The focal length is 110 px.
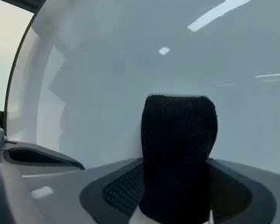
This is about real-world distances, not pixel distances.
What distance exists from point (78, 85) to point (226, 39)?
192 millimetres

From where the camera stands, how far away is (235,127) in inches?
3.60

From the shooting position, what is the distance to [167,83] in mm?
113

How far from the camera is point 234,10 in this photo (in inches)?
3.49

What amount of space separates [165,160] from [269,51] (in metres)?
0.188

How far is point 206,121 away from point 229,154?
0.056 meters

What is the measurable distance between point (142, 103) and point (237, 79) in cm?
10.8

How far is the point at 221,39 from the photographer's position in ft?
0.315

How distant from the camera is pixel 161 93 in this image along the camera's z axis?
0.373ft

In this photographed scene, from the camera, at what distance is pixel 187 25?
10.8 cm

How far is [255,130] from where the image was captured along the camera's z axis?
0.084 m

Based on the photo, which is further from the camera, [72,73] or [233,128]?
[72,73]

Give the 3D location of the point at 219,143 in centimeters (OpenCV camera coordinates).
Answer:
(7.8, 3.5, 9.6)

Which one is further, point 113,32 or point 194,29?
point 113,32

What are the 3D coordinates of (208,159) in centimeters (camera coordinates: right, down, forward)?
(5.4, 4.2, 8.2)

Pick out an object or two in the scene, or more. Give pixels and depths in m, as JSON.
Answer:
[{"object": "eraser", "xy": [178, 158], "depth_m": 0.087}]

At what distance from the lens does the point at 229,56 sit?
0.093 m
